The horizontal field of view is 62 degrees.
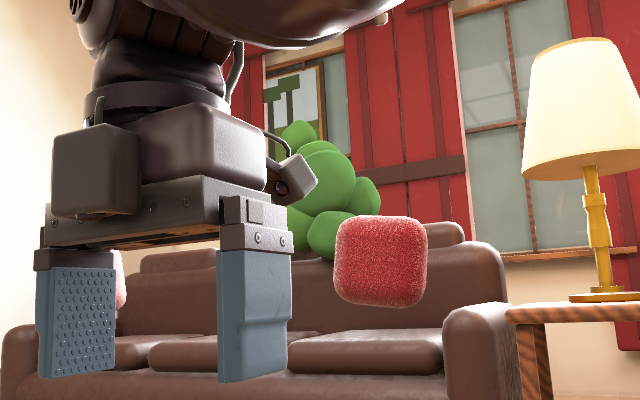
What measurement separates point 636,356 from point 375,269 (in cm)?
175.2

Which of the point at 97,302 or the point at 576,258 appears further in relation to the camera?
the point at 576,258

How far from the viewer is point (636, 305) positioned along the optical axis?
4.961 ft

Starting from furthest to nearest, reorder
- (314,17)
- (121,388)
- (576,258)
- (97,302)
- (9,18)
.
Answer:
(9,18)
(576,258)
(121,388)
(97,302)
(314,17)

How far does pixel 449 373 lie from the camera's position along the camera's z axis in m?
1.657

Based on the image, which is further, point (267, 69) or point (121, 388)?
point (267, 69)

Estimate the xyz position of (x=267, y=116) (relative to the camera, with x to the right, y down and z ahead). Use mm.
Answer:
(-385, -612, 3937)

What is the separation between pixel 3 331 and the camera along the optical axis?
293.8cm

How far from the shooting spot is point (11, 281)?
3.015 m

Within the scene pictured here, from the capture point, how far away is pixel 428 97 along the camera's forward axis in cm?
337.5

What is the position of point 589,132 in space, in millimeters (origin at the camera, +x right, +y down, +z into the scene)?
(846, -212, 1686)

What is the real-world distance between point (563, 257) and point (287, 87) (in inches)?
85.03

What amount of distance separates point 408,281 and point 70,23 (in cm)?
301.4

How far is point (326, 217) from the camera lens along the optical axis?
253.5 cm

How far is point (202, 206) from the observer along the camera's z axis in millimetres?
214

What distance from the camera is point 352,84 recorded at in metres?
3.630

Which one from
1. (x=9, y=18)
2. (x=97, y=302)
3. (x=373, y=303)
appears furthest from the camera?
(x=9, y=18)

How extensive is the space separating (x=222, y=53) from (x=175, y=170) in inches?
3.19

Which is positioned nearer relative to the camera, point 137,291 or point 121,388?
point 121,388

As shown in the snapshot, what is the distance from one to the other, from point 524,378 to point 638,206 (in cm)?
162.1

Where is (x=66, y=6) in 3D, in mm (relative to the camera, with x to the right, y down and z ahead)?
(-1699, -1297, 3599)

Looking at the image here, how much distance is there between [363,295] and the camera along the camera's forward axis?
1.960 metres

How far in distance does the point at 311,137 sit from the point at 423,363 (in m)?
1.407
